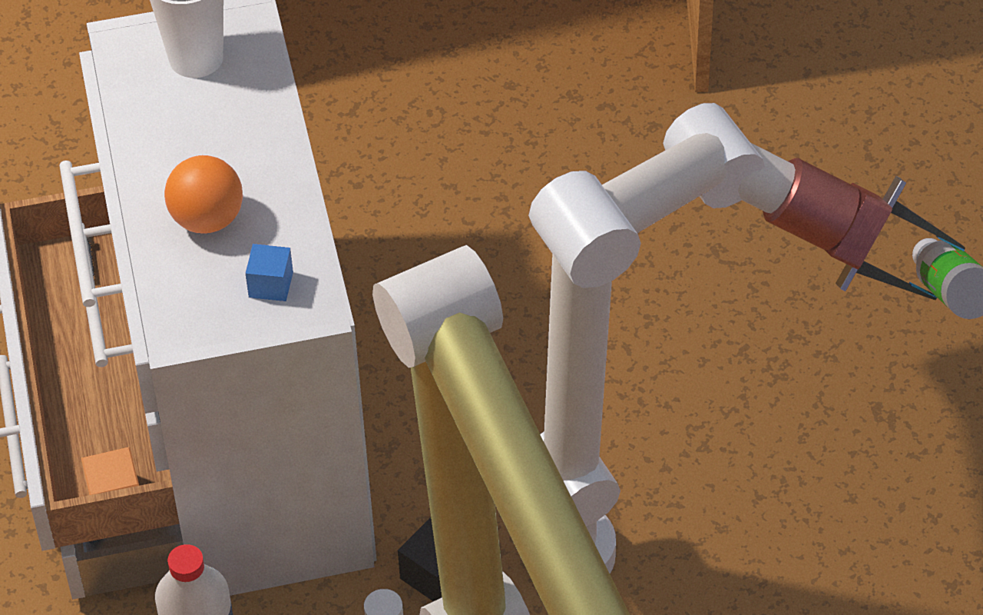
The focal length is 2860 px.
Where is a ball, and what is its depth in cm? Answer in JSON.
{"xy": [203, 194], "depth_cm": 240.1}
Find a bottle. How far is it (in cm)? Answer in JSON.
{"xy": [951, 277], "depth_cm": 255.8}
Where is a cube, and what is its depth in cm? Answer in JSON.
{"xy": [269, 272], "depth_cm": 238.0}
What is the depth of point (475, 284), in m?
2.136
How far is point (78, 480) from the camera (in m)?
2.601
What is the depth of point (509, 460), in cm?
208.4
